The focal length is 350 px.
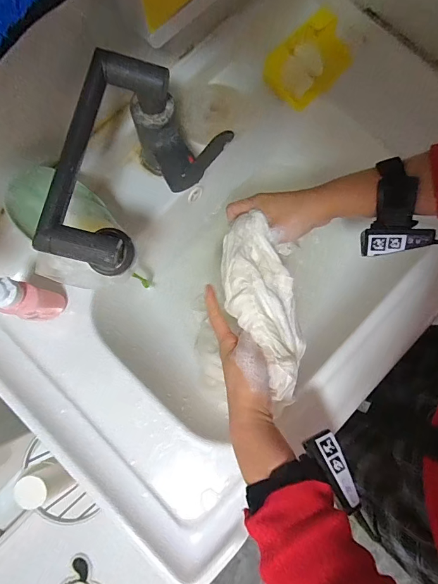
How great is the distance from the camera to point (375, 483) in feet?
1.50

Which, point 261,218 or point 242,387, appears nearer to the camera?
point 242,387

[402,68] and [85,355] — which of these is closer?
[85,355]

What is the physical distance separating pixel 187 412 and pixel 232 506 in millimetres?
119

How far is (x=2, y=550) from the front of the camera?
752 millimetres

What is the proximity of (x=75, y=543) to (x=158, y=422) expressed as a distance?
1.792 ft

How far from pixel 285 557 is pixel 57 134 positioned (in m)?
0.46

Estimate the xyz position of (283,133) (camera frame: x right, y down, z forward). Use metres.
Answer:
(0.102, -0.248, 0.557)

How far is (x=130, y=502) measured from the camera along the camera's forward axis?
404 mm

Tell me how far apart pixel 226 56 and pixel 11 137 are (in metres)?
0.33

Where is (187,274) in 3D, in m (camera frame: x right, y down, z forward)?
(-0.052, -0.029, 0.593)

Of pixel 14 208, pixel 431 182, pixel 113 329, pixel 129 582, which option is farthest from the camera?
pixel 129 582

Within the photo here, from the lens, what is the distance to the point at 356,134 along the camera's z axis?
21.05 inches

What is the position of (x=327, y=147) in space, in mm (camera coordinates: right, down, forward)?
(172, -229, 561)

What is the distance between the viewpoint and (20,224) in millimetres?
385

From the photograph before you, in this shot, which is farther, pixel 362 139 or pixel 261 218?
pixel 362 139

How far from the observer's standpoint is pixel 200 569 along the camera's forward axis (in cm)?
38.9

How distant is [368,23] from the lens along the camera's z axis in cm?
51.7

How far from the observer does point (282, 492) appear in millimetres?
296

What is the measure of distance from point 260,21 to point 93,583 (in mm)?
1090

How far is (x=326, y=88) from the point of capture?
0.51 m

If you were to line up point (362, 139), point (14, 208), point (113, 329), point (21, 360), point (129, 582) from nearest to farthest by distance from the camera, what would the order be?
point (14, 208) < point (21, 360) < point (113, 329) < point (362, 139) < point (129, 582)

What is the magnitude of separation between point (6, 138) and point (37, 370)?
0.26 m
